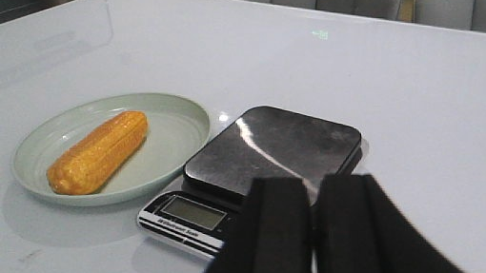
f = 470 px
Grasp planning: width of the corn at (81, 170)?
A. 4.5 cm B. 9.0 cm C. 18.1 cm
A. 4.5 cm

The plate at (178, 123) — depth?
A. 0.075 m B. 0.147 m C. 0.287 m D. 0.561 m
D. 0.561 m

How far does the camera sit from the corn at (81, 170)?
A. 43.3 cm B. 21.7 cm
A. 43.3 cm

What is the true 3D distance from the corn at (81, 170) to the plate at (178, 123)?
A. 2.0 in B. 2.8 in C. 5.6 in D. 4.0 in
C. 5.6 in

